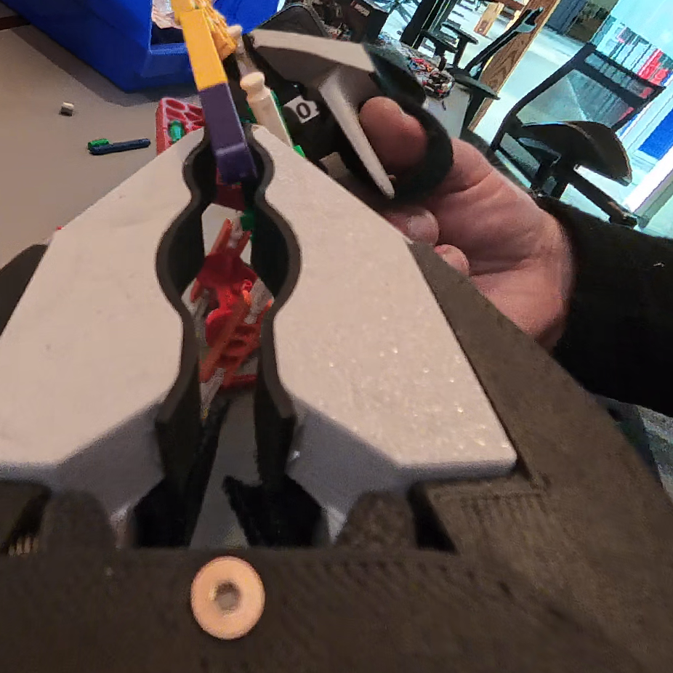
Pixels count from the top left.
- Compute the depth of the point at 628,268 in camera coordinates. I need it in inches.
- around 12.4 in
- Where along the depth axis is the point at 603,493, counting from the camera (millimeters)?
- around 72 mm
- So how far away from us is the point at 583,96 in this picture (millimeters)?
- around 2402 mm
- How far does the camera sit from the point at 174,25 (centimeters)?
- around 46.1 cm
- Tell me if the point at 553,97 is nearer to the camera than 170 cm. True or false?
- false
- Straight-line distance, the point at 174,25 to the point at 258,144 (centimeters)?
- around 44.0 cm
